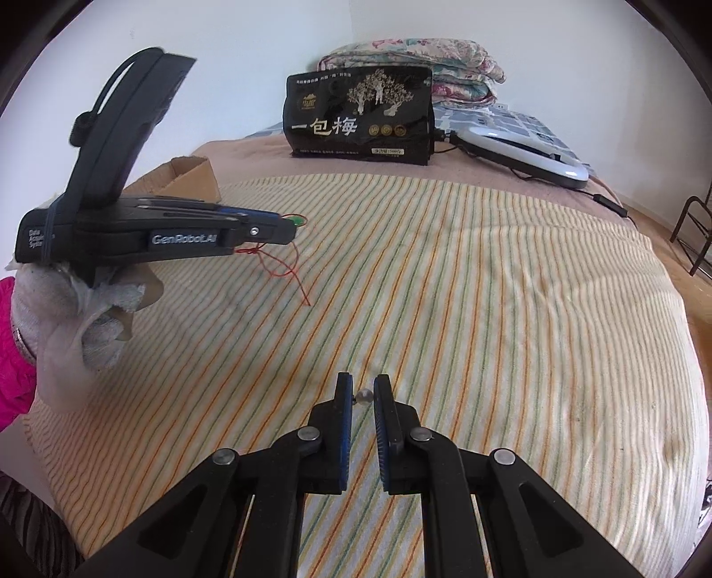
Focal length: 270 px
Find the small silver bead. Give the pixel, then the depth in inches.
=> 364,395, 5.7 in
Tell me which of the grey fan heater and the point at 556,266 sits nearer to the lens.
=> Not in the image.
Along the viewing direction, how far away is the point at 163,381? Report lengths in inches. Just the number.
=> 6.1
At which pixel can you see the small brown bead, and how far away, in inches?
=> Not in this picture.
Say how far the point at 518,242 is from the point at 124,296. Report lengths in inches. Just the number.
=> 11.8
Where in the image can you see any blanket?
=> 445,289
